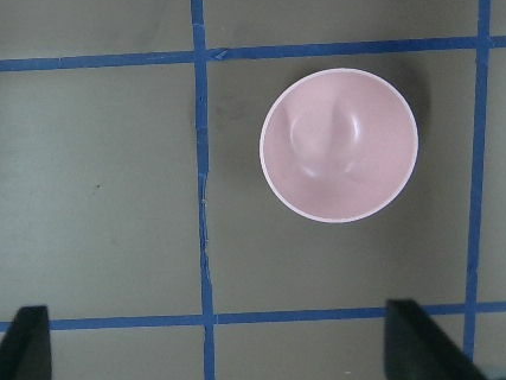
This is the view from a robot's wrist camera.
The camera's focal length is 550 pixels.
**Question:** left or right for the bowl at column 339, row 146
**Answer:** Right

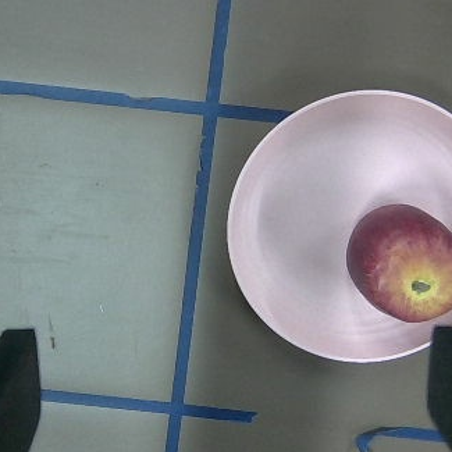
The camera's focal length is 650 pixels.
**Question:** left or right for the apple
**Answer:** Right

